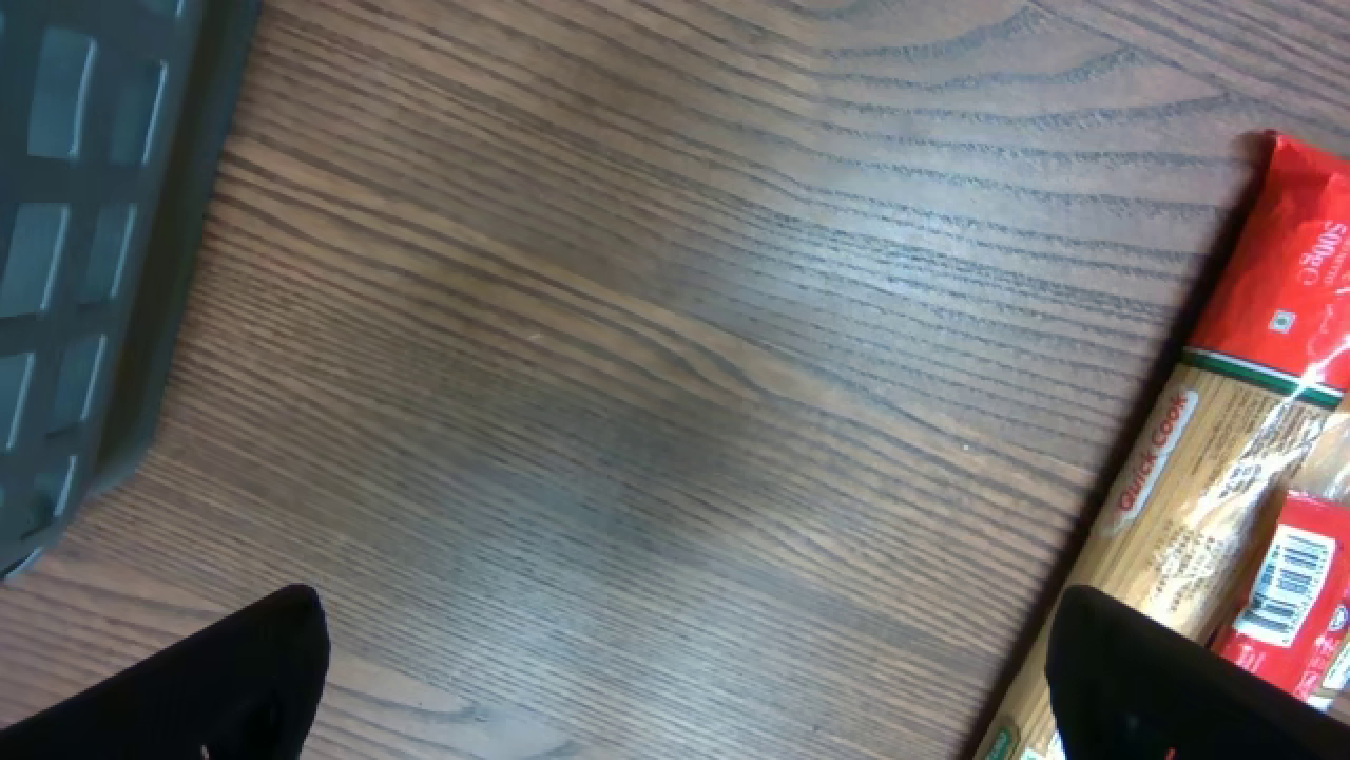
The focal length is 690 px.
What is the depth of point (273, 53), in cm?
20.9
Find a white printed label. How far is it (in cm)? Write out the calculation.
Position in the image: (1296, 566)
Opposite edges: (1263, 641), (1311, 533)
Span in the image = √((1311 - 1263)² + (641 - 533)²) = 118 px
Physical span ≈ 3.3 cm
Distance from the camera = focal length × physical span / span in the image = 690 × 3.3 / 118 = 19.3 cm
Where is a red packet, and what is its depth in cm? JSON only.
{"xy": [1281, 636], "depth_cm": 18.8}
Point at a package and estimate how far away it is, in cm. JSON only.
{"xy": [1254, 391], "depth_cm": 19.6}
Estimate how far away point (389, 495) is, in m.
0.237
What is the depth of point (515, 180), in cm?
21.4
